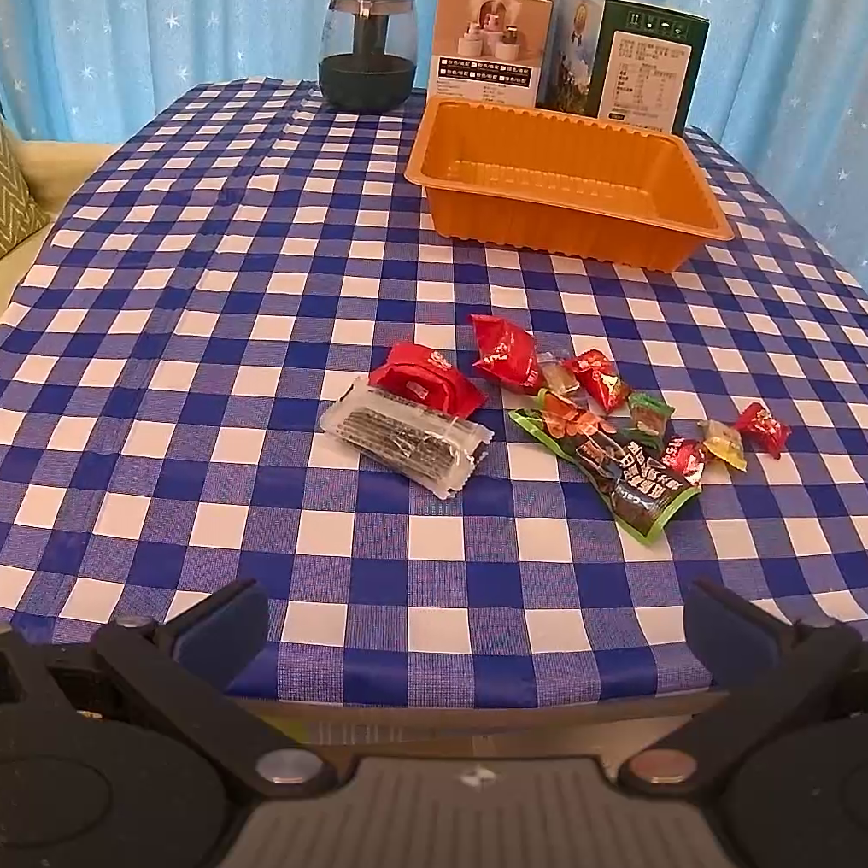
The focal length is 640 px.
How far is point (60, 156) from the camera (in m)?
1.033
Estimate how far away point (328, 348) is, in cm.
41.2
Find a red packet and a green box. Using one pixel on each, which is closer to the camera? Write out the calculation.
Red packet: pixel (415, 372), depth ~ 36.8 cm
Green box: pixel (624, 59), depth ~ 59.6 cm
Comparison: 36.8 < 59.6
Closer: red packet
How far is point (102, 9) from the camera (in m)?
0.921
